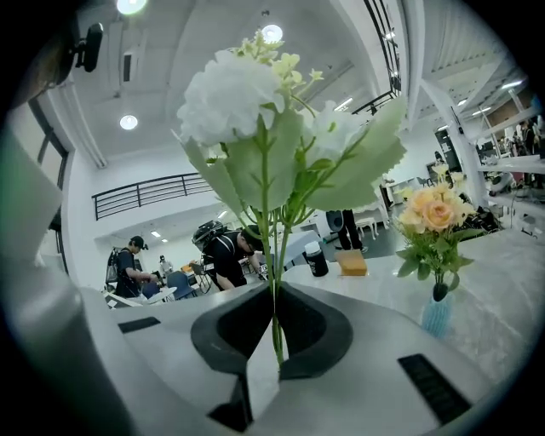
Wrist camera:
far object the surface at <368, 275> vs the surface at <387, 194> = the surface at <387, 194>
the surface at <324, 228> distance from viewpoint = 3.67 m
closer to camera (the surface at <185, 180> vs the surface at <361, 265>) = the surface at <361, 265>
